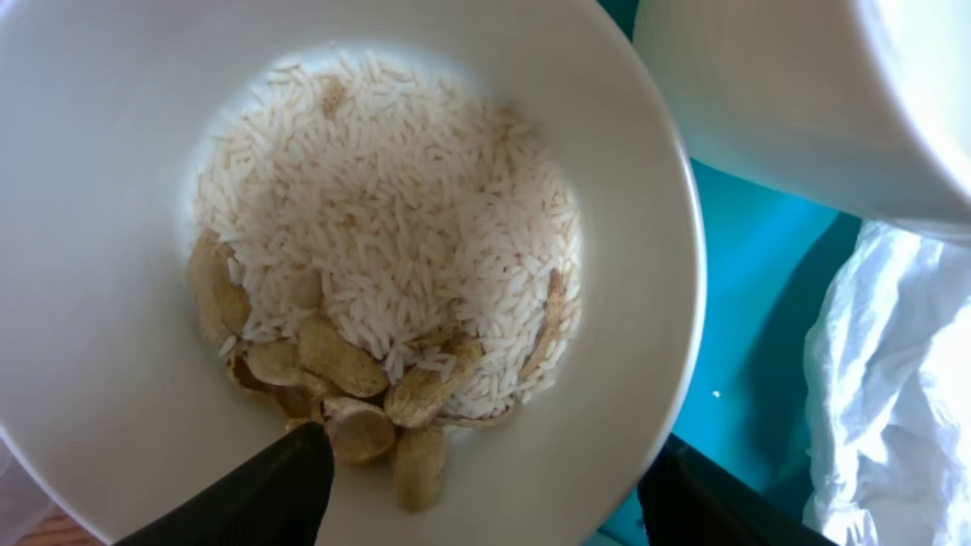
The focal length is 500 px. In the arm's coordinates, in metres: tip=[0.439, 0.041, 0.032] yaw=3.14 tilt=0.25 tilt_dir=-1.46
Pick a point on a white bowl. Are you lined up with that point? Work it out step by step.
White bowl: pixel (129, 423)
Spot straight below the gripper: (484, 407)
Gap right in the picture ~ -0.068 m
Gap up in the picture ~ 0.004 m
Picture right, in the arm's axes = (cos(yaw), sin(yaw)) = (cos(3.14), sin(3.14)) = (-1.000, 0.002)
Picture up, in the arm's axes = (-sin(yaw), cos(yaw)) = (-0.002, -1.000)
Move = gap right * picture right + gap up * picture up = -0.068 * (-1.000, 0.002) + 0.004 * (-0.002, -1.000) = (0.068, -0.004) m
Target = tip + move = (0.439, 0.041) + (0.068, -0.004) = (0.507, 0.037) m
Distance to move = sqrt(0.068**2 + (-0.004)**2) = 0.068 m
Lined up (within 0.02 m)? 0.068 >= 0.02, so no
